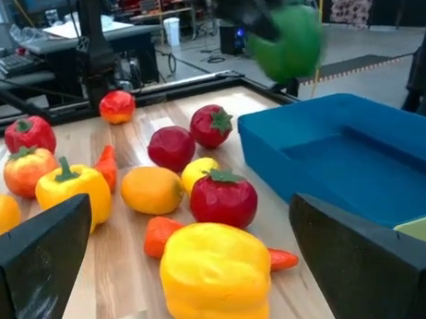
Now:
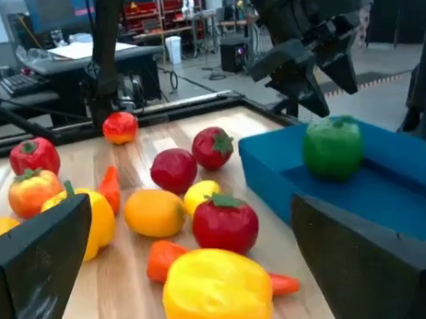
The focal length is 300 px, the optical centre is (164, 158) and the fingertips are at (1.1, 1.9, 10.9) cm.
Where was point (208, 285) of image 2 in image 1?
[205, 258]
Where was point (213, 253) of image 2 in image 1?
[210, 226]
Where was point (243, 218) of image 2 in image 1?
[242, 193]
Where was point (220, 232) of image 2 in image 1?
[218, 207]
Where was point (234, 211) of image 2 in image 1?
[233, 186]
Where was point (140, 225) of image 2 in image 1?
[137, 202]
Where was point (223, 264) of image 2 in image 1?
[221, 237]
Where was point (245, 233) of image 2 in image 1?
[244, 208]
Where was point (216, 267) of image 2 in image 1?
[213, 241]
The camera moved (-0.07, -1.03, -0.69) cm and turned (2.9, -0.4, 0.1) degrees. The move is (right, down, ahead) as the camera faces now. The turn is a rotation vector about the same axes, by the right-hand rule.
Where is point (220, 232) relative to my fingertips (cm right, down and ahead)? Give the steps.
Same point in image 1: (218, 207)
Lens distortion: small
With the camera's turn undone = (218, 207) rotated by (-2.9, 0.4, -0.1) degrees = (221, 223)
Shift in y = 223 - 232 = -9 px, too small to triangulate
Depth ≈ 29.3 cm
Right of the camera = (x - centre x) × depth / focal length = (220 - 164) × 29.3 / 300 = 5.5 cm
Down from the camera = (y - centre y) × depth / focal length = (232 - 158) × 29.3 / 300 = 7.2 cm
Offset = (right, down, depth) - fingertips = (5.5, 7.2, 29.3) - (1.1, 1.9, 10.9) = (4.4, 5.3, 18.4) cm
Between the fingers? no
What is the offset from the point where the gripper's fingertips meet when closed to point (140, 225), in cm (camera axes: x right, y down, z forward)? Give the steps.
Same point in image 1: (137, 202)
Lens distortion: small
With the camera's turn undone = (137, 202) rotated by (-2.9, 0.4, -0.1) degrees = (139, 218)
Shift in y = 218 - 225 = -7 px, too small to triangulate
Depth ≈ 35.3 cm
Right of the camera = (x - centre x) × depth / focal length = (140 - 164) × 35.3 / 300 = -2.8 cm
Down from the camera = (y - centre y) × depth / focal length = (225 - 158) × 35.3 / 300 = 7.9 cm
Offset = (right, down, depth) - fingertips = (-2.8, 7.9, 35.3) - (1.1, 1.9, 10.9) = (-3.9, 6.0, 24.4) cm
Between the fingers? no
